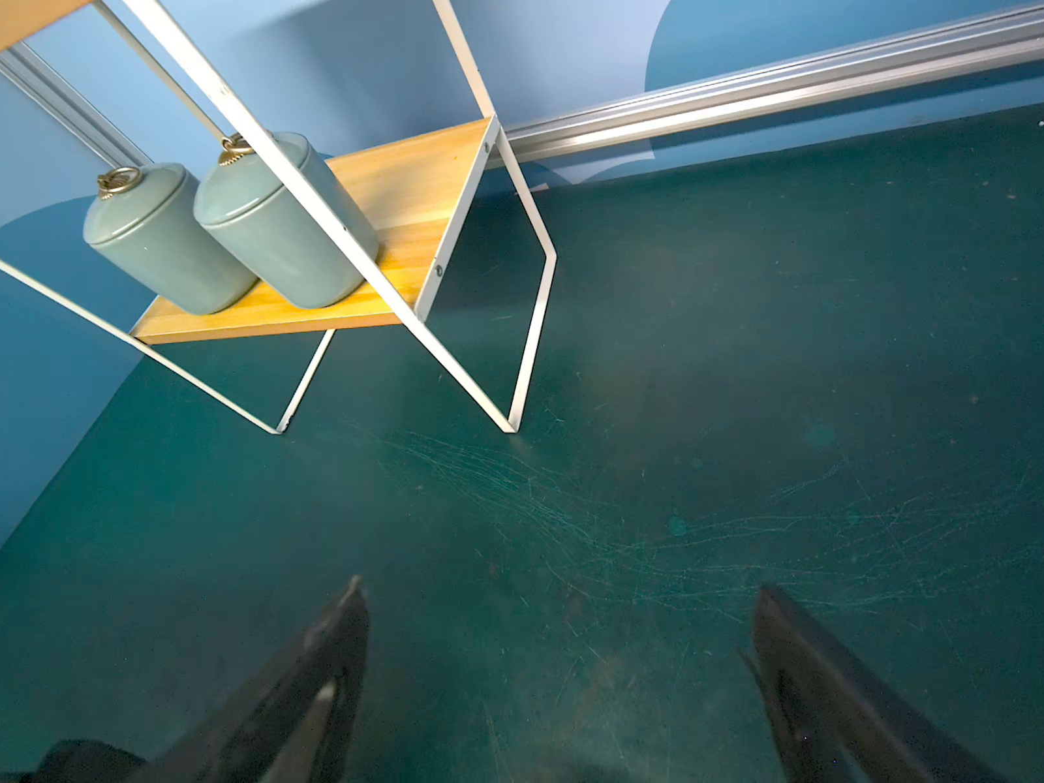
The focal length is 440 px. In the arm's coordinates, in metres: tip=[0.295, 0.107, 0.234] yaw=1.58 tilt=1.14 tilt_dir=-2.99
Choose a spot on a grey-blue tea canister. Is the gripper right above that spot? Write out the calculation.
Grey-blue tea canister: pixel (140, 226)
Where the gripper would land: (663, 695)
Offset right in the picture: about -0.283 m
Offset up in the picture: about 0.230 m
Picture right, in the arm's axes = (cos(yaw), sin(yaw)) = (cos(1.58), sin(1.58)) = (-0.009, 1.000)
Picture up, in the arm's axes = (-sin(yaw), cos(yaw)) = (-1.000, -0.009)
Move = offset right * picture right + offset up * picture up = -0.283 * (-0.009, 1.000) + 0.230 * (-1.000, -0.009) = (-0.227, -0.285) m
New position = tip + move = (0.295, 0.107) + (-0.227, -0.285) = (0.068, -0.178) m
Length of the move = sqrt((-0.227)^2 + (-0.285)^2) = 0.364 m
Lined up (within 0.02 m)? 0.364 >= 0.02, so no
